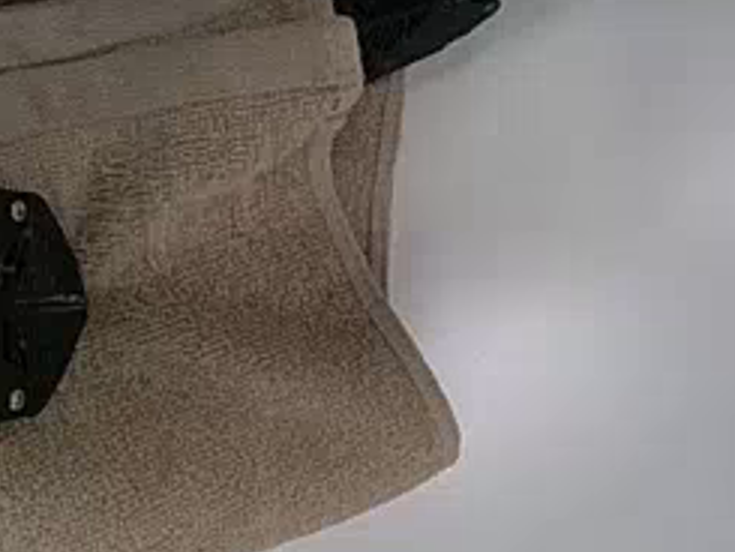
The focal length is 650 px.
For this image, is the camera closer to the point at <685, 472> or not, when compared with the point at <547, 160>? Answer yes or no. no
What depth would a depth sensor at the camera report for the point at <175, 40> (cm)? 19.7 cm
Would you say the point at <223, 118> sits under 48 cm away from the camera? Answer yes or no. yes
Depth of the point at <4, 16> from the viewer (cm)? 17.9 cm
